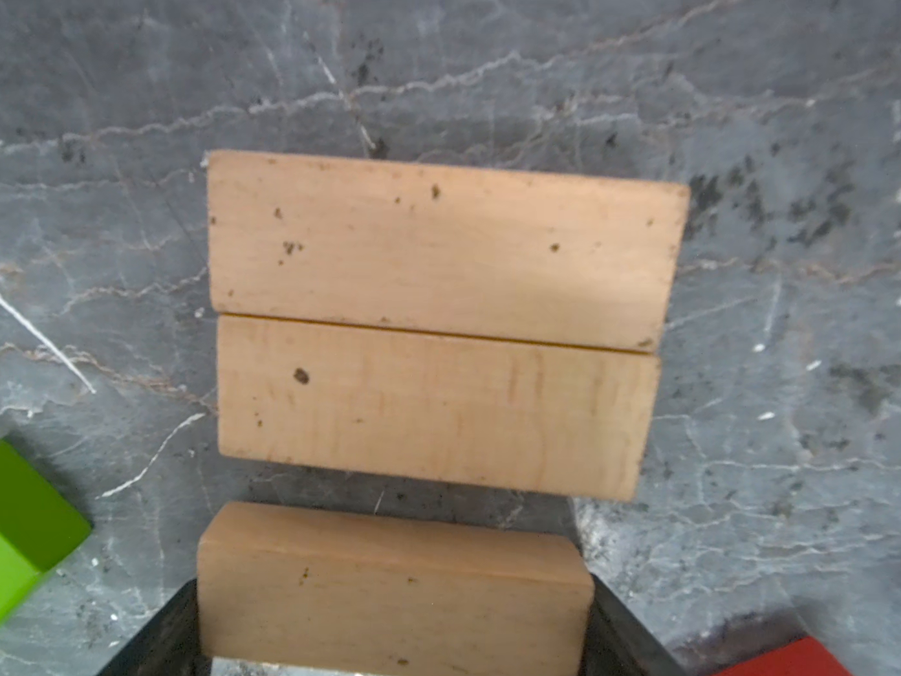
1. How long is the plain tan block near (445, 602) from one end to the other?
74 millimeters.
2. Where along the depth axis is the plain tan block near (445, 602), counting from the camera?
81 millimeters.
